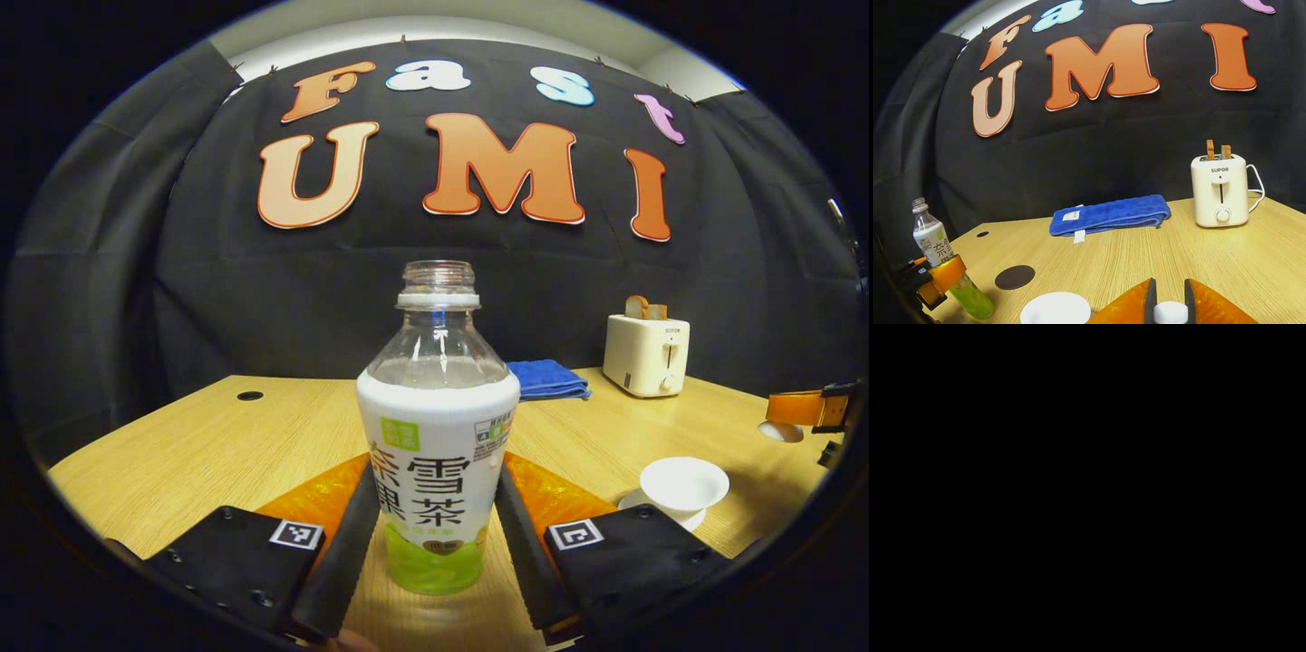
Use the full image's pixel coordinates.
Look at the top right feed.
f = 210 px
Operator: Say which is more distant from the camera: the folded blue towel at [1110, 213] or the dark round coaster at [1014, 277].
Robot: the folded blue towel
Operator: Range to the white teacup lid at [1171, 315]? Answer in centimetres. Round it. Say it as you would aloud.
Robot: seven centimetres
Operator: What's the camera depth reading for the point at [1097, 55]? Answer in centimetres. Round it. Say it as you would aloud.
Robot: sixty-one centimetres
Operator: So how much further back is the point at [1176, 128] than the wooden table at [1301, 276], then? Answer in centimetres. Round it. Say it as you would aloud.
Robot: forty-eight centimetres
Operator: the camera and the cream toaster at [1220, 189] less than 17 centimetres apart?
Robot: no
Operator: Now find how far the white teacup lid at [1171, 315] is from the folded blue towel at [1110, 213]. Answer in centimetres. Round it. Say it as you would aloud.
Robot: fifty centimetres
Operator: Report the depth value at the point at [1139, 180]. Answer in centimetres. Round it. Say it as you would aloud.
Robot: sixty-five centimetres
